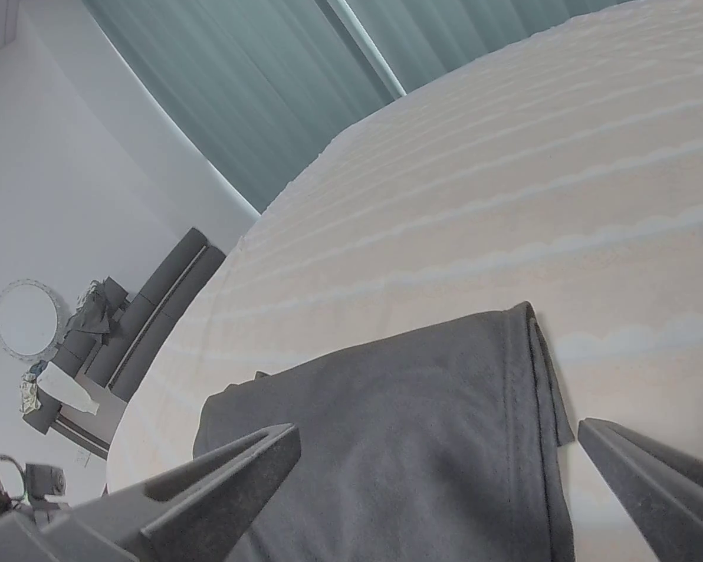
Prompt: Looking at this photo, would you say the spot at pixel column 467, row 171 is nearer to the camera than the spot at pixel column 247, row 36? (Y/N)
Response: Y

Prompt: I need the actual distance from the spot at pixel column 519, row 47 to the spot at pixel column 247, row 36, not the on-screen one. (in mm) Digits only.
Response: 1440

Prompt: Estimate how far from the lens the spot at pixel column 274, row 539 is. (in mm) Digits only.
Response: 149

